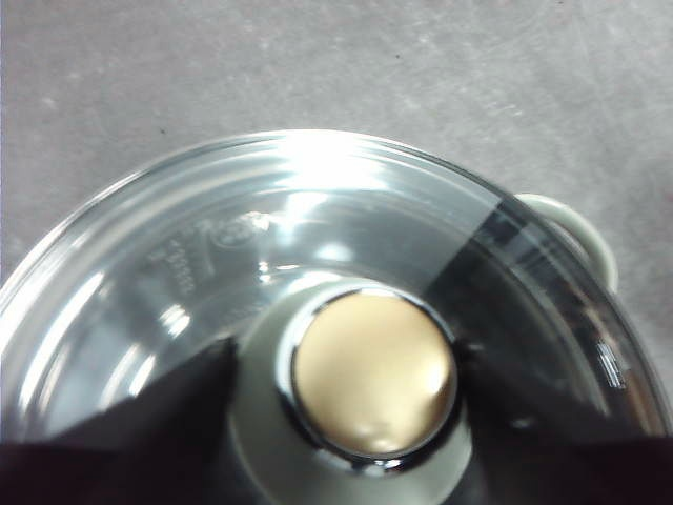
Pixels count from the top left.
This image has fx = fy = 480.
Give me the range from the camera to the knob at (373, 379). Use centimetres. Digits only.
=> 11.1
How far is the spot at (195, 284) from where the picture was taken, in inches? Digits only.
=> 8.4
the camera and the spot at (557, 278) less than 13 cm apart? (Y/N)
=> N.
